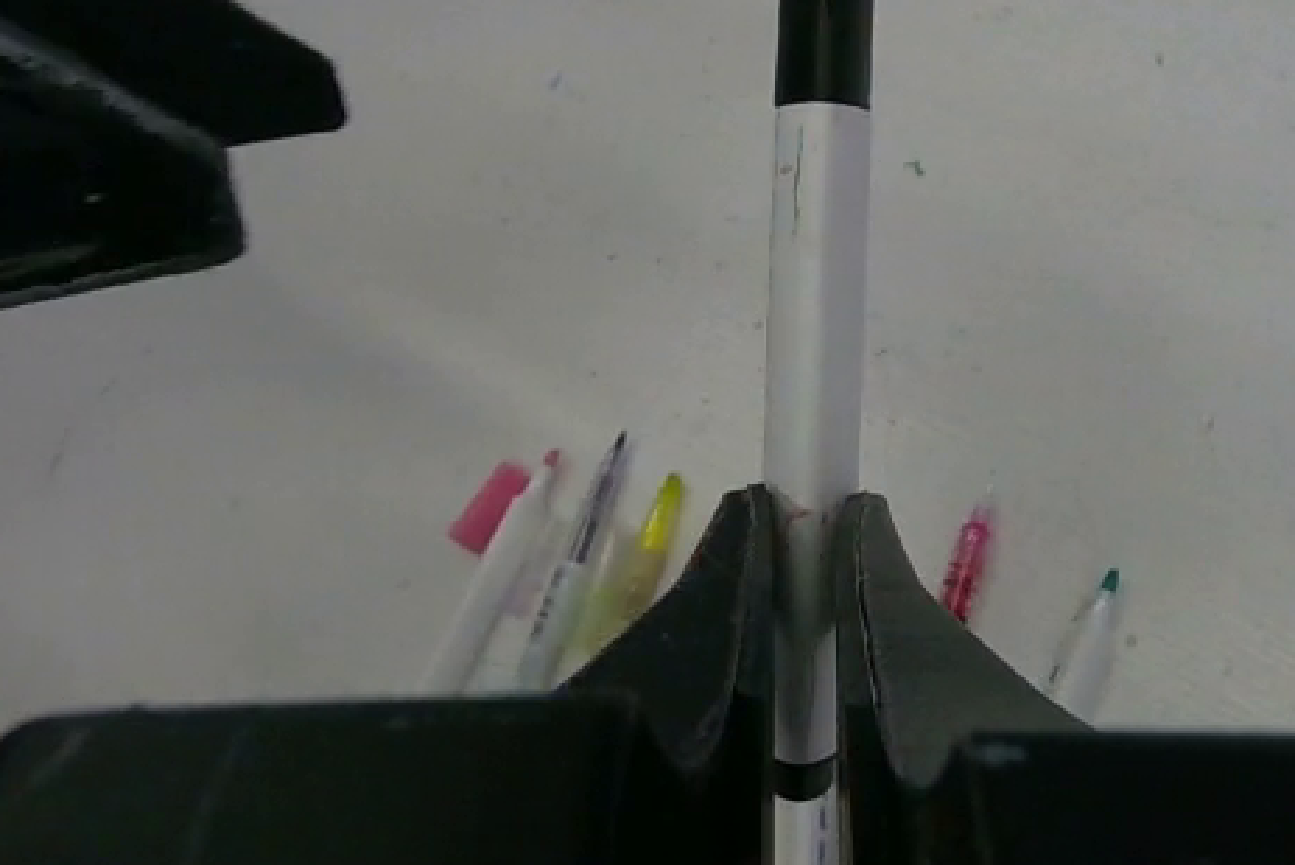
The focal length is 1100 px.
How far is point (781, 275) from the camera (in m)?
0.142
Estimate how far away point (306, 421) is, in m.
0.408
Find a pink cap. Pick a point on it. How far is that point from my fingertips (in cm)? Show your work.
Where the fingertips would meet: pixel (803, 469), depth ≈ 14.9 cm
Pink cap: pixel (507, 480), depth ≈ 37.0 cm
Ahead = object depth - fingertip depth = 37.0 - 14.9 = 22.1 cm
Right of the fingertips ≈ -10.2 cm
Down from the fingertips ≈ 3.0 cm
Total distance = sqrt(ahead^2 + right^2 + down^2) = sqrt(22.1^2 + (-10.2)^2 + 3.0^2) = 24.5 cm
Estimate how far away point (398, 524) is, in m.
0.378
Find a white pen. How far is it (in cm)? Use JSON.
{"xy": [563, 597], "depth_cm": 34.6}
